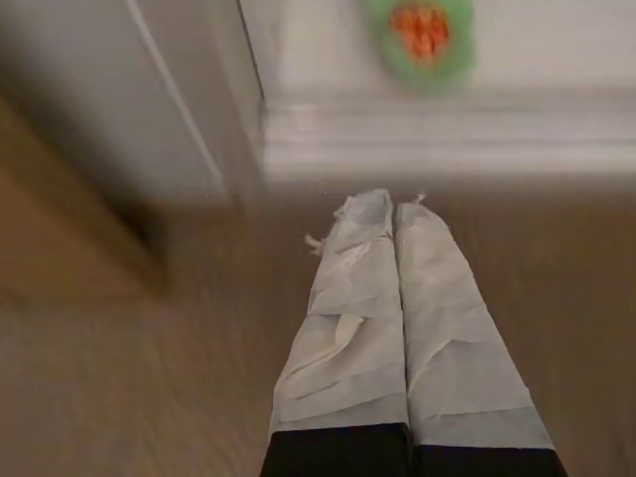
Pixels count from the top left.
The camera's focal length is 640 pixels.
- Please determine how far apart the surface at column 586, row 122 and the red belly @ column 422, row 10 are. I need it in millimeters. No need to be exact.
= 219
- Report the depth difference of the red belly @ column 422, row 10 with respect to the surface at column 124, row 82. I need it in millimeters. No need to be exact.
= 165
- Give me the direct distance from the surface at column 124, row 82 to the surface at column 405, row 75. I need it in millimeters. No need to be exact.
= 309
- Looking at this photo, what's the depth of the surface at column 405, row 75, in millimeters? No need to be exact.
= 674
- From this vantage point, how far off is the surface at column 176, row 214, in millimeters? No need to be exact.
= 728
